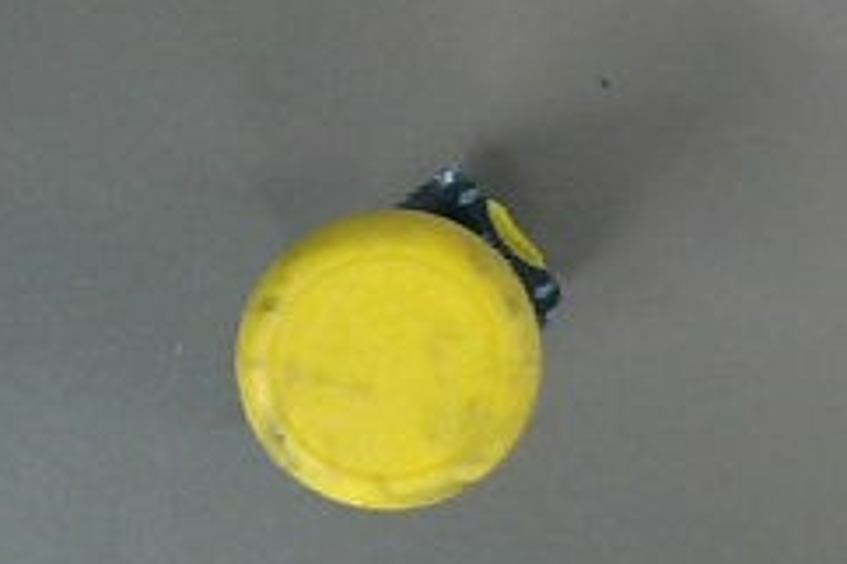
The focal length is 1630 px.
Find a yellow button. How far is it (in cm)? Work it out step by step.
Position in the image: (393, 352)
Endpoints: (253, 428), (522, 293)
Size in the image = √((522 − 253)² + (428 − 293)²) = 301 px
True size ≈ 3.8 cm
Depth = focal length × true size / size in the image = 1630 × 3.8 / 301 = 20.6 cm
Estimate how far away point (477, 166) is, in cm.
28.2
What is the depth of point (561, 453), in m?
0.286
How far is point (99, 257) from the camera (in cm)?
28.0
